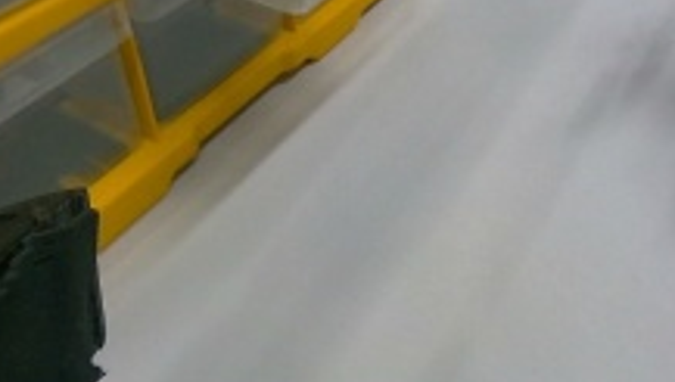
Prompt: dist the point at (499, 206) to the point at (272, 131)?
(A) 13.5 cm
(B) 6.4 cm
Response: A

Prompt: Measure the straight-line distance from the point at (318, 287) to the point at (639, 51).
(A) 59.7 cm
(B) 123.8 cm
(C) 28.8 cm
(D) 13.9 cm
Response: C

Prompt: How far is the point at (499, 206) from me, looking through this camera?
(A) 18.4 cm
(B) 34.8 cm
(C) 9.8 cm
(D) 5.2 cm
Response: B

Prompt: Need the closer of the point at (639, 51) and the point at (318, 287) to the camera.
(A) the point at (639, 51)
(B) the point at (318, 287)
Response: B

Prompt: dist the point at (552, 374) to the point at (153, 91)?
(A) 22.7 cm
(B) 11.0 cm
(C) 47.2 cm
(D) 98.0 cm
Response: A

